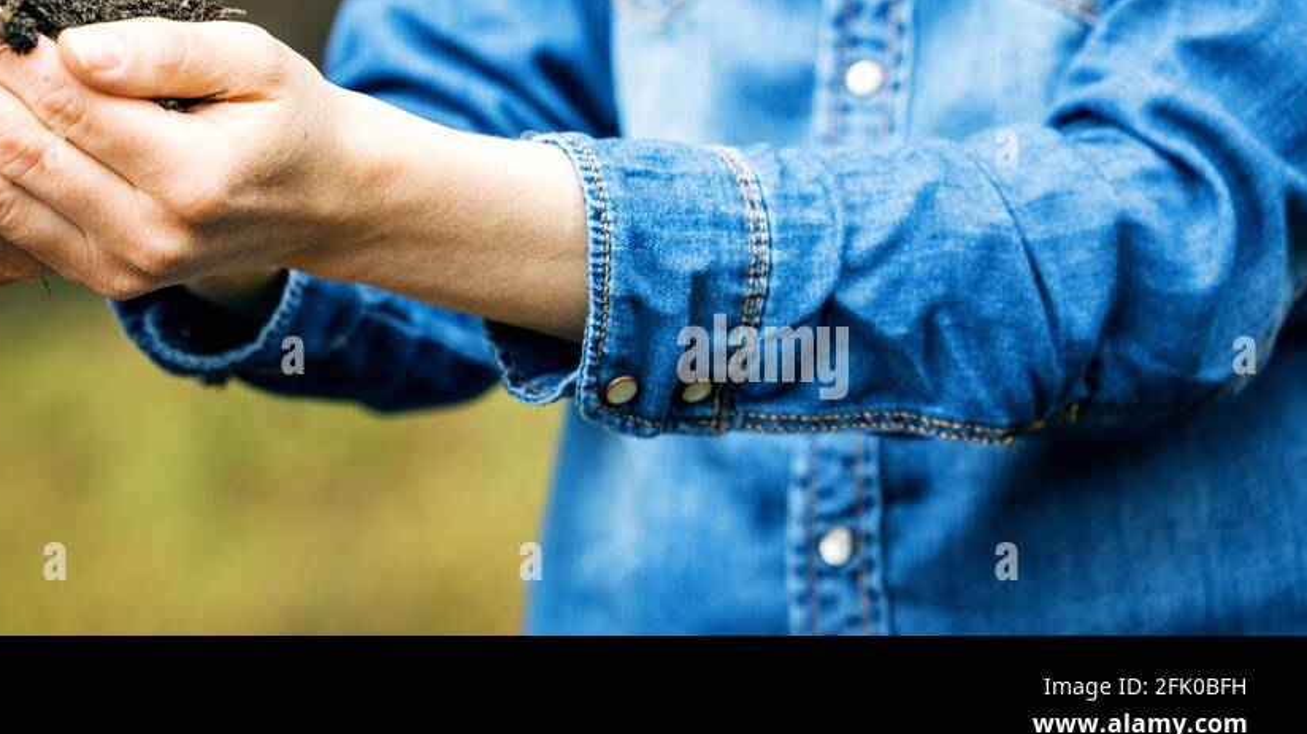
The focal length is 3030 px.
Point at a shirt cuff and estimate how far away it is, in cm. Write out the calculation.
Pixel: (647, 286)
Opposite edges: (595, 422), (705, 148)
Size in pixels = sqrt((705 - 595)^2 + (422 - 148)^2) = 295 px
Actual size: about 9.3 cm
Distance from the camera = focal length * actual size / size in pixels = 3030 * 9.3 / 295 = 95.5 cm
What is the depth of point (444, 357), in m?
1.145
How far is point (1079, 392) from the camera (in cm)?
98.0
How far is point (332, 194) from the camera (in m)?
0.914
